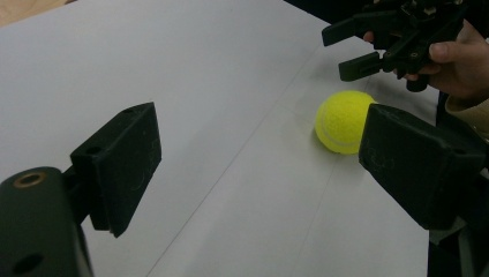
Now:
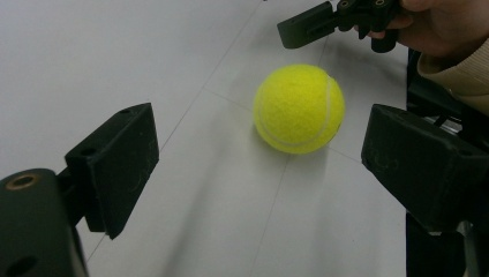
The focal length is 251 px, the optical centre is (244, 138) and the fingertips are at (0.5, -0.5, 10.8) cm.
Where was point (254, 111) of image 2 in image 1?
[315, 121]
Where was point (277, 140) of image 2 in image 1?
[333, 140]
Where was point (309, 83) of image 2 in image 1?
[361, 102]
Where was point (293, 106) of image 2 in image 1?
[348, 117]
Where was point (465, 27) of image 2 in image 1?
[482, 77]
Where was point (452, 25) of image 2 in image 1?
[472, 75]
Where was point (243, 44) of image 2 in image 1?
[305, 75]
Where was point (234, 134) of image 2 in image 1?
[298, 137]
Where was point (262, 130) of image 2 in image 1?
[322, 134]
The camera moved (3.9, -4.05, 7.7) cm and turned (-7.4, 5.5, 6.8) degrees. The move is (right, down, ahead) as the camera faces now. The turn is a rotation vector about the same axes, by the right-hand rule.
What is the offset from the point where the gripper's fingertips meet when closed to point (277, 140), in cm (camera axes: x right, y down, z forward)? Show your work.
Match in image 1: (333, 140)
Lens distortion: small
Corrected for the turn = (333, 140) rotated by (7.4, -5.5, -6.8) degrees = (305, 99)
Shift in y = 99 - 140 = -41 px
Pixels from centre = 99 - 138 = -39 px
Depth = (focal length · move down - pixels from centre · move ahead) / shift = (251 · (-4.05) - (-39) · 7.7) / (-41) = (-1016.55 - (-300.3)) / (-41) = -716.25 / (-41) = 17.5 cm
Right of the camera = (x - centre x) · depth / focal length = (277 - 244) · 17.5 / 251 = 2.3 cm
Down from the camera = (y - centre y) · depth / focal length = (140 - 138) · 17.5 / 251 = 0.1 cm
From the fingertips = (right, down, depth) - fingertips = (2.3, 0.1, 17.5) - (0.5, -0.5, 10.8) = (1.8, 0.6, 6.7) cm
Between the fingers? no
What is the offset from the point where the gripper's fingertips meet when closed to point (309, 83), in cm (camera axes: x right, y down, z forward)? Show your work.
Match in image 1: (361, 102)
Lens distortion: small
Corrected for the turn = (361, 102) rotated by (7.4, -5.5, -6.8) degrees = (329, 58)
Shift in y = 58 - 83 = -25 px
Pixels from centre = 58 - 138 = -80 px
Depth = (focal length · move down - pixels from centre · move ahead) / shift = (251 · (-4.05) - (-80) · 7.7) / (-25) = (-1016.55 - (-616)) / (-25) = -400.55 / (-25) = 16.0 cm
Right of the camera = (x - centre x) · depth / focal length = (309 - 244) · 16.0 / 251 = 4.1 cm
Down from the camera = (y - centre y) · depth / focal length = (83 - 138) · 16.0 / 251 = -3.5 cm
From the fingertips = (right, down, depth) - fingertips = (4.1, -3.5, 16.0) - (0.5, -0.5, 10.8) = (3.6, -3.0, 5.2) cm
Between the fingers? no
